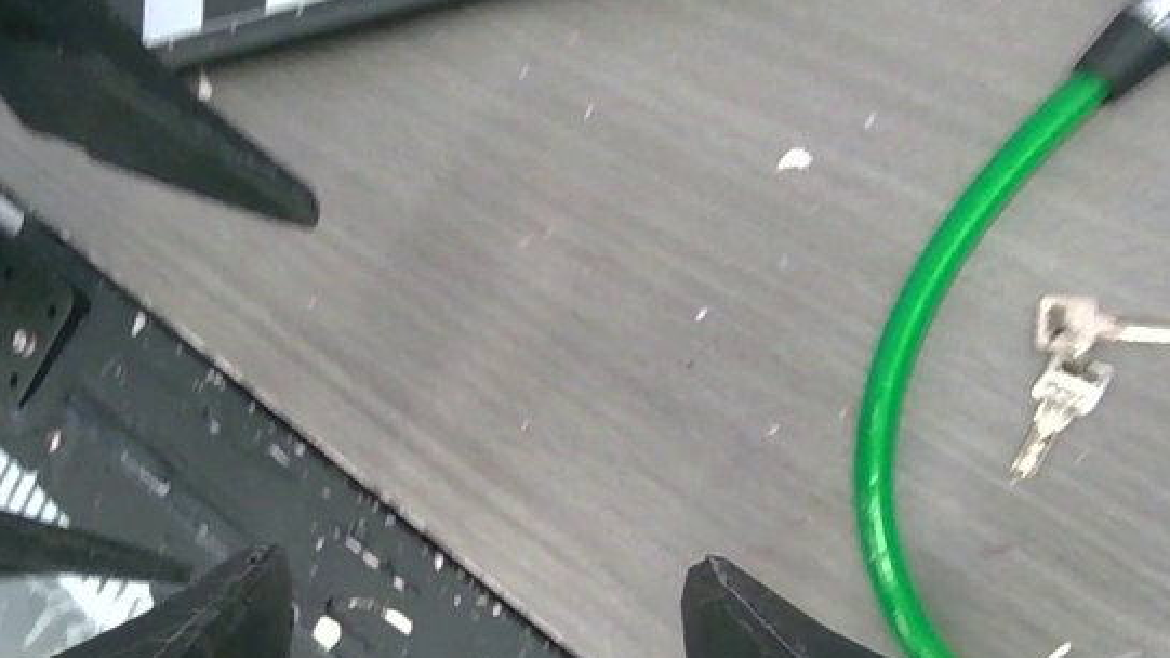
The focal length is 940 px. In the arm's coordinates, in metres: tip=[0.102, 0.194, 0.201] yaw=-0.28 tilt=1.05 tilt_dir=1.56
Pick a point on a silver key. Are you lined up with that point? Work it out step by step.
Silver key: pixel (1075, 379)
Spot straight below the gripper: (729, 570)
Offset right in the picture ≈ 0.108 m
Offset up in the picture ≈ 0.059 m
Picture right, in the arm's axes = (cos(yaw), sin(yaw)) = (cos(-0.28), sin(-0.28)) = (0.961, -0.276)
Picture up, in the arm's axes = (-sin(yaw), cos(yaw)) = (0.276, 0.961)
Move = offset right · picture right + offset up · picture up = 0.108 · (0.961, -0.276) + 0.059 · (0.276, 0.961) = (0.120, 0.027) m
Target = tip + move = (0.102, 0.194) + (0.120, 0.027) = (0.222, 0.221) m
Distance to move = √(0.120² + 0.027²) = 0.123 m
Lined up (within 0.02 m)? 0.123 ≥ 0.02, so no
